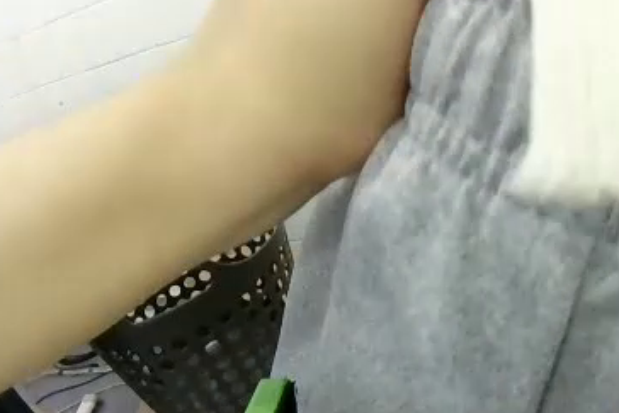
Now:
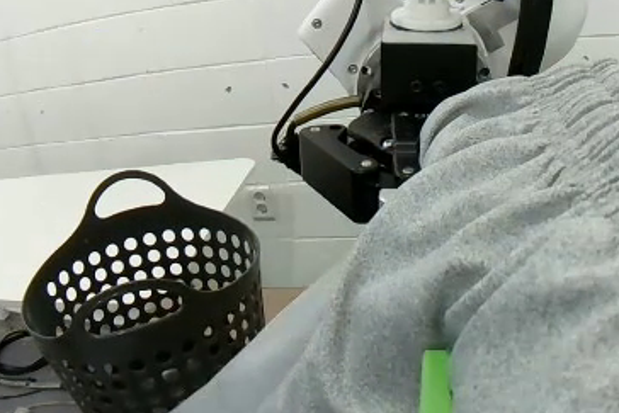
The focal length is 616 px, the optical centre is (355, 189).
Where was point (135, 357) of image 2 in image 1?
[177, 336]
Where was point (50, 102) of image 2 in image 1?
[67, 92]
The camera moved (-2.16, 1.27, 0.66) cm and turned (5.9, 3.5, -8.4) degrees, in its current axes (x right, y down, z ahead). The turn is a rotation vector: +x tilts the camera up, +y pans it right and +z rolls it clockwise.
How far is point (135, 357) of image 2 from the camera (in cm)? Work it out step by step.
Same point in image 1: (177, 336)
Lens distortion: too large to triangulate
Estimated depth ≈ 45.3 cm
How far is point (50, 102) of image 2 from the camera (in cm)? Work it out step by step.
Same point in image 1: (67, 92)
Lens distortion: too large to triangulate
Estimated depth ≈ 190.0 cm
